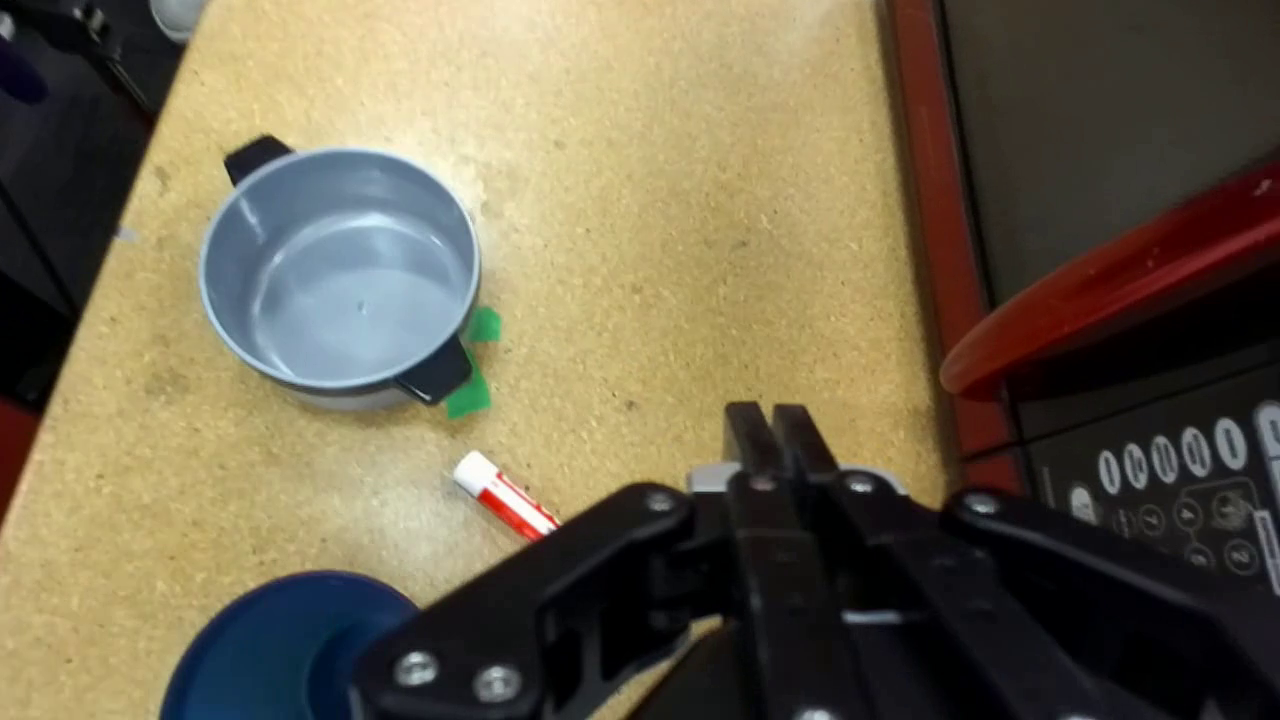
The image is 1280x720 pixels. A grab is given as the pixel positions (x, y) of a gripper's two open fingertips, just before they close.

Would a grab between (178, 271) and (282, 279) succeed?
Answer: Yes

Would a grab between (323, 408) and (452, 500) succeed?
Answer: No

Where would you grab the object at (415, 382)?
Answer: [[183, 259], [282, 275]]

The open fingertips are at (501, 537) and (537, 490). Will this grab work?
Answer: Yes

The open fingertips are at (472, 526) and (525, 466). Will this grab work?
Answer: Yes

